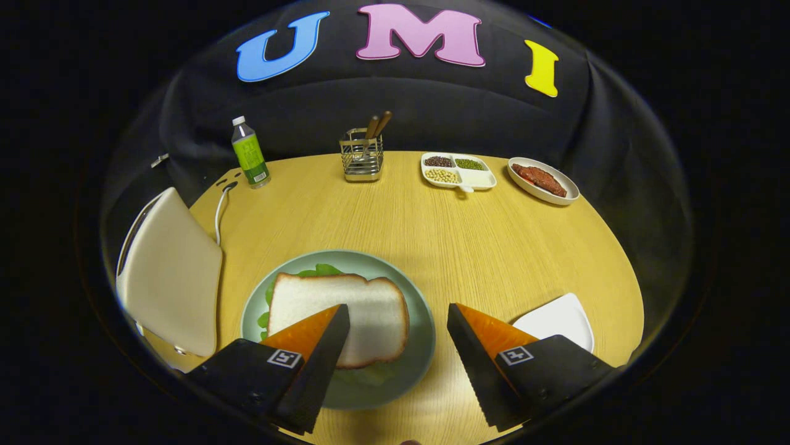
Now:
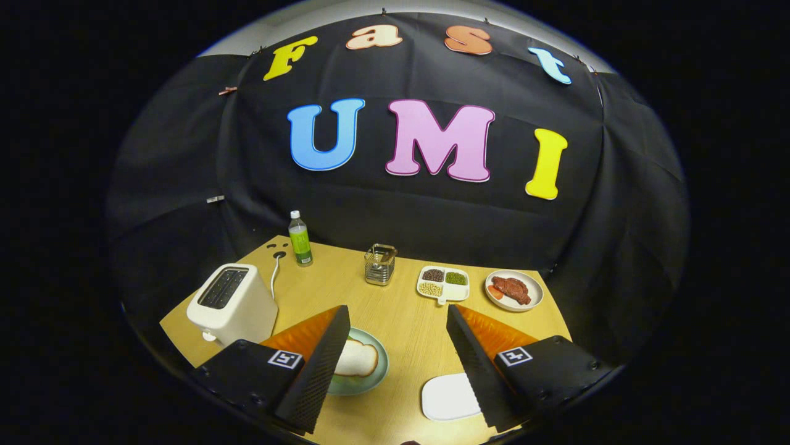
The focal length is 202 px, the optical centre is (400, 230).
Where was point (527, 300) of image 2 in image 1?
[563, 192]
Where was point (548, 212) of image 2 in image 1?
[551, 109]
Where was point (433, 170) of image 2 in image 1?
[417, 53]
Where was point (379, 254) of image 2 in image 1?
[359, 141]
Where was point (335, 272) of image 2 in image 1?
[301, 181]
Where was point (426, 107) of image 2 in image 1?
[404, 7]
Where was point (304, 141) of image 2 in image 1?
[253, 59]
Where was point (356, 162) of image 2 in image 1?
[318, 59]
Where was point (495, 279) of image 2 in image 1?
[516, 167]
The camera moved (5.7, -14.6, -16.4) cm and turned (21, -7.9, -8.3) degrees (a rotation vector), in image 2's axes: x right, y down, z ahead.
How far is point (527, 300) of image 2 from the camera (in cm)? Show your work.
Same point in image 1: (563, 192)
Lens distortion: too large to triangulate
Depth ≈ 46.1 cm
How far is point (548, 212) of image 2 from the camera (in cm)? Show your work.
Same point in image 1: (551, 109)
Lens distortion: too large to triangulate
Depth ≈ 62.3 cm
